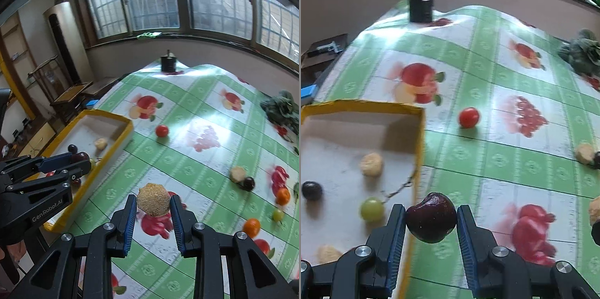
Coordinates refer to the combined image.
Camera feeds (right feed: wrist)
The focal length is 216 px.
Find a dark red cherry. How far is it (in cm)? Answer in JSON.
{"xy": [431, 222], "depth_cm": 10.9}
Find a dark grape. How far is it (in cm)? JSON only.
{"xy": [312, 190], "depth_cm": 22.3}
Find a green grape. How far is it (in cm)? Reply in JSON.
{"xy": [372, 208], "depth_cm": 21.5}
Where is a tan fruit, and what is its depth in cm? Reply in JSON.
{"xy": [371, 163], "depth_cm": 24.5}
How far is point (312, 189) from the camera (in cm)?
22.3
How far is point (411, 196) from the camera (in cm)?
24.4
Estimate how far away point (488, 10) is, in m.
0.448
